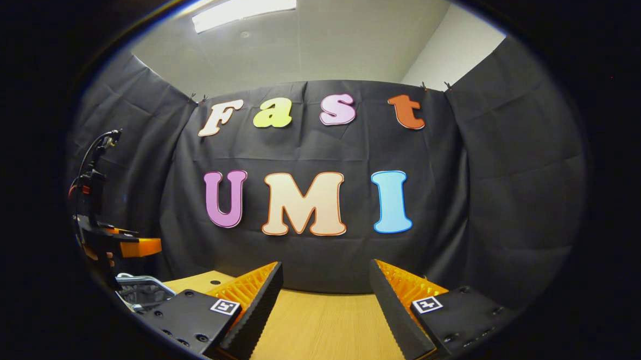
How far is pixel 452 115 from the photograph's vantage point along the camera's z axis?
2.479ft

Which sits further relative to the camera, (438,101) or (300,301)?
(438,101)

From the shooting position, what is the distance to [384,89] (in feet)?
2.92

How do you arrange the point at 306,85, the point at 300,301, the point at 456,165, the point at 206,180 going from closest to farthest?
the point at 300,301
the point at 456,165
the point at 206,180
the point at 306,85

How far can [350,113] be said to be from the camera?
2.815 ft

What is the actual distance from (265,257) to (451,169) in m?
1.01

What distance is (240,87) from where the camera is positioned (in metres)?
2.15

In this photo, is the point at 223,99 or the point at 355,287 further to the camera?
the point at 223,99

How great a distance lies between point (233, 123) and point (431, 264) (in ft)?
4.56

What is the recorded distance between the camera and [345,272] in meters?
0.64

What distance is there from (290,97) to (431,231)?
1.12m

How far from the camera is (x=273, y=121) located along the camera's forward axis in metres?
0.89

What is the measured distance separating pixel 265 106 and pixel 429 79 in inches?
62.11

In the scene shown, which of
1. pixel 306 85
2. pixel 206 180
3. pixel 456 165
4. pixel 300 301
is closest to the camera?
pixel 300 301

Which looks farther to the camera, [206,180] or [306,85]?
[306,85]

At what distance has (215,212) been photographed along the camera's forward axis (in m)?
0.74

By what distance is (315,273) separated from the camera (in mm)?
651

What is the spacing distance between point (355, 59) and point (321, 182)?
2.02 meters

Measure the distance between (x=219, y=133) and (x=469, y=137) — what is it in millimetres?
1427

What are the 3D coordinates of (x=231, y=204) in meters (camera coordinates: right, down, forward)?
(-0.424, 0.126, 0.741)

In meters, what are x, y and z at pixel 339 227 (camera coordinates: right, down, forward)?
(0.078, 0.224, 0.692)

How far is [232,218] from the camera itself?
28.45 inches

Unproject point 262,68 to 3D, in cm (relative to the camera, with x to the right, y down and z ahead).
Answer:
(-81.1, -175.0, 182.8)
